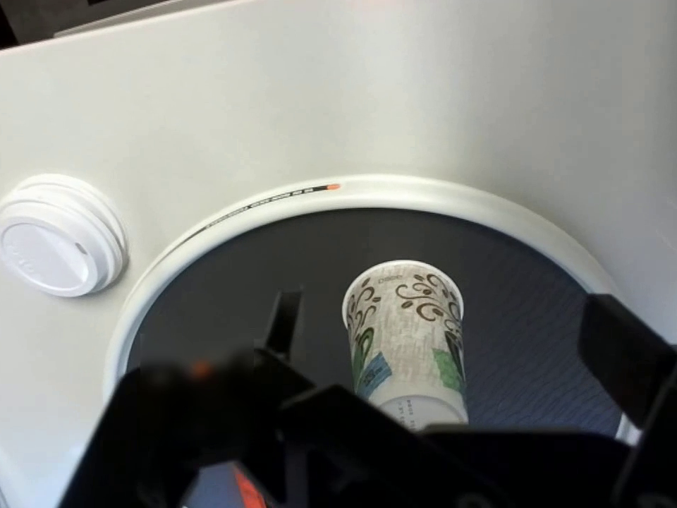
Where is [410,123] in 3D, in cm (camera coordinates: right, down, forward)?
(4.7, -8.6, 34.0)

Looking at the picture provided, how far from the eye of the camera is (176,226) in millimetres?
381

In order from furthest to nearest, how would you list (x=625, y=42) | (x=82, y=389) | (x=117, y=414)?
1. (x=82, y=389)
2. (x=625, y=42)
3. (x=117, y=414)

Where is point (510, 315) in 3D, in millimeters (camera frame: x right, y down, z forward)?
(128, 45, 383)

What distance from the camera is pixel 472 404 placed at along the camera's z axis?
0.430m

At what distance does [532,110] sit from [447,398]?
0.191 metres

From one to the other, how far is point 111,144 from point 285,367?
301mm

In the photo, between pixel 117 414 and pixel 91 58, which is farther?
pixel 91 58

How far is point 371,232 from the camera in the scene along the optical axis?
1.166ft

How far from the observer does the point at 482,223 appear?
34.4 cm

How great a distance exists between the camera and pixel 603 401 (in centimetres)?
42.0

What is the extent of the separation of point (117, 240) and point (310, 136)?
0.531 feet

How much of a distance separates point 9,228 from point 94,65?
0.131 meters

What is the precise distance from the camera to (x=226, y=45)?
12.74 inches

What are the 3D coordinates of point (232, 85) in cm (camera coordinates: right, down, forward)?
(-6.8, -10.9, 33.4)

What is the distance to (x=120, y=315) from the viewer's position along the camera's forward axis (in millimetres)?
394

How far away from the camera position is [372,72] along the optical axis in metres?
0.326

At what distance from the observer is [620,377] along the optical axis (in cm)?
13.6

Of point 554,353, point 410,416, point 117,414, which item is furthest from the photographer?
point 554,353

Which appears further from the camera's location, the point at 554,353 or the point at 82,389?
the point at 82,389

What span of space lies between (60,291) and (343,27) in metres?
0.278

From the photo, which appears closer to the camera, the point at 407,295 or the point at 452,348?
the point at 452,348

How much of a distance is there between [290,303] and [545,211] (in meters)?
0.272
